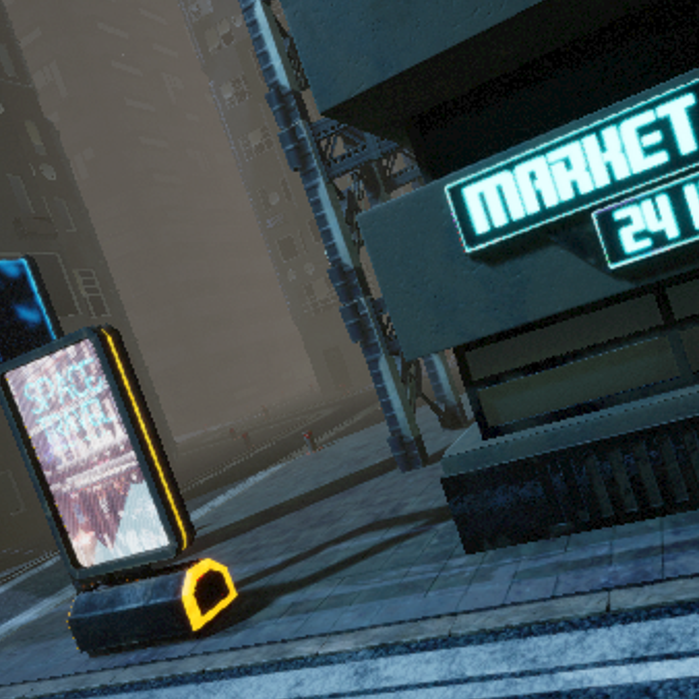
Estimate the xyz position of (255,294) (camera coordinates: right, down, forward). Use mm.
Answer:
(-8215, -4830, 61422)

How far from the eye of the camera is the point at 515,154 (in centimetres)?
570

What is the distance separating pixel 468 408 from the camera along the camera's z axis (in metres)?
15.4

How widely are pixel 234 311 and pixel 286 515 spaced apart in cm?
4796

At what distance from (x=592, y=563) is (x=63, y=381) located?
9.21 metres

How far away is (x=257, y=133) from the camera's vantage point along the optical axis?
37905 millimetres

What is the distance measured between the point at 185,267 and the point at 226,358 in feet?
25.7

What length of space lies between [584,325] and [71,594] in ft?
32.1

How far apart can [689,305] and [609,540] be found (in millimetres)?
2194

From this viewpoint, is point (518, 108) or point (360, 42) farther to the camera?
point (518, 108)

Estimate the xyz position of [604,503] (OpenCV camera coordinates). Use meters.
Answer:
(2.34, 1.41, 5.77)

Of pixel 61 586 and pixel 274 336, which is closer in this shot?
pixel 61 586

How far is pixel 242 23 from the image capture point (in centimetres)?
3715

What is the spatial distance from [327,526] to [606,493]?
4.73 m

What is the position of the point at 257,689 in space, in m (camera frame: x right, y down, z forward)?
(-0.73, 2.78, 5.41)

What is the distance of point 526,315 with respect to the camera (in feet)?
19.3

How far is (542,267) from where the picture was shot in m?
5.75

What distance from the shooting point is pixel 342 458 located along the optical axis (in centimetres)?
1487

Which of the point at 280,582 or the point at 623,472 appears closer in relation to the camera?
the point at 623,472

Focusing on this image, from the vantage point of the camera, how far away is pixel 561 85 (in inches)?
264

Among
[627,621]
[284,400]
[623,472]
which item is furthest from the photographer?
[284,400]

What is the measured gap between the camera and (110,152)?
52.1 m

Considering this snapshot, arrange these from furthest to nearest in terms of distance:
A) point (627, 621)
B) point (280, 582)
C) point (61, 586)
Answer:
1. point (61, 586)
2. point (280, 582)
3. point (627, 621)
